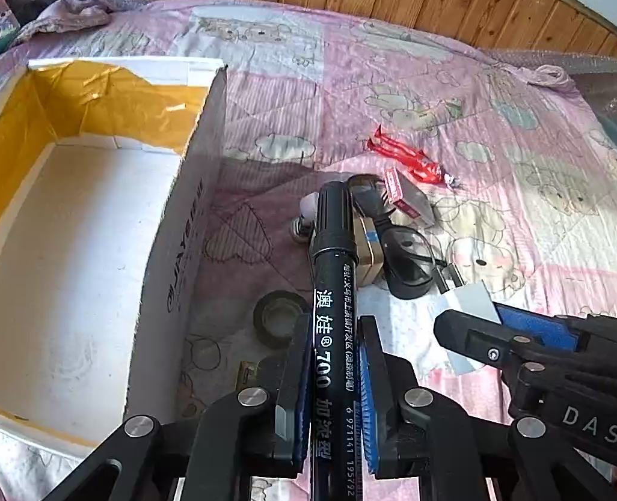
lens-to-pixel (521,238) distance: 39.3 centimetres
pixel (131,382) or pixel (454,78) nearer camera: pixel (131,382)
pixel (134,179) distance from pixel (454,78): 55.2 centimetres
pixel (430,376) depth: 29.2 centimetres
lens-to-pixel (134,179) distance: 35.1 centimetres
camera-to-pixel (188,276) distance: 27.0 centimetres
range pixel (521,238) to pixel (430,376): 22.0 centimetres
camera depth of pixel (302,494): 22.8 centimetres
